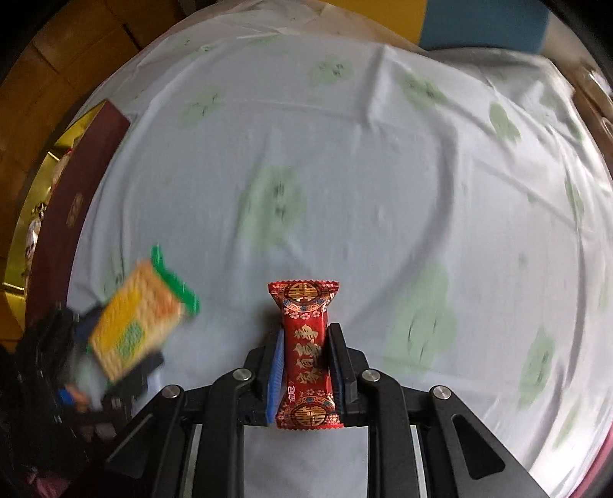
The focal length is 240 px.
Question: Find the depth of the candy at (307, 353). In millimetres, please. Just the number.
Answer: 107

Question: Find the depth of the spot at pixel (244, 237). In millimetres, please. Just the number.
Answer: 142

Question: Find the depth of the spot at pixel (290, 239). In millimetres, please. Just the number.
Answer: 139

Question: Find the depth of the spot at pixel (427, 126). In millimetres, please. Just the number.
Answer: 147

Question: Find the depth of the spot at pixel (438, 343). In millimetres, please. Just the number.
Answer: 117

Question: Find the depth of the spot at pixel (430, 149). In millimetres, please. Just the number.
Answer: 143

